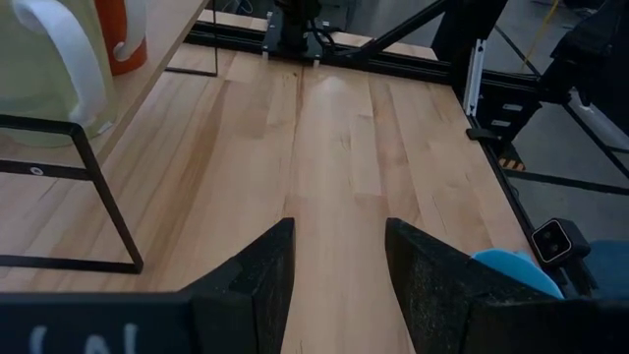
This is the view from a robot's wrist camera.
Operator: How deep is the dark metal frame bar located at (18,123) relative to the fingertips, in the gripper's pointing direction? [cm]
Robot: 9.9 cm from the fingertips.
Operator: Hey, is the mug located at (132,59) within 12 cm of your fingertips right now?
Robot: no
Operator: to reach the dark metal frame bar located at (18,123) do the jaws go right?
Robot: no
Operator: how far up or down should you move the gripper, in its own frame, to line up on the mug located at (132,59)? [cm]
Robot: The gripper's vertical error to the mug located at (132,59), expressed in its own frame, is 6.1 cm up.
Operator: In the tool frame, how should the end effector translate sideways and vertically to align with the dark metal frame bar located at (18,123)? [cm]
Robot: Move the gripper 19.6 cm left and 2.2 cm up.
